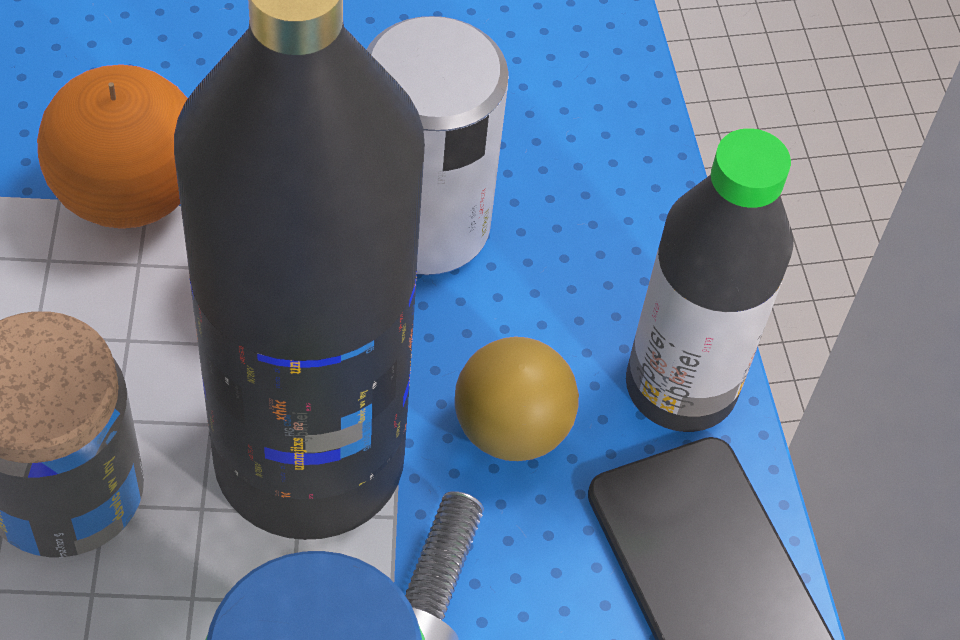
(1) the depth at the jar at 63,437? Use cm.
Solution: 70.9 cm
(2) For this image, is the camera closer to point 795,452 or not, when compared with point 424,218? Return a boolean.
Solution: false
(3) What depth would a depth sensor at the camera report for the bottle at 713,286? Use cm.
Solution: 74.5 cm
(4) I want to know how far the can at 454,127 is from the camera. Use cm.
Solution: 78.4 cm
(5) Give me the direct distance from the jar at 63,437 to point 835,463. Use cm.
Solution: 101.2 cm
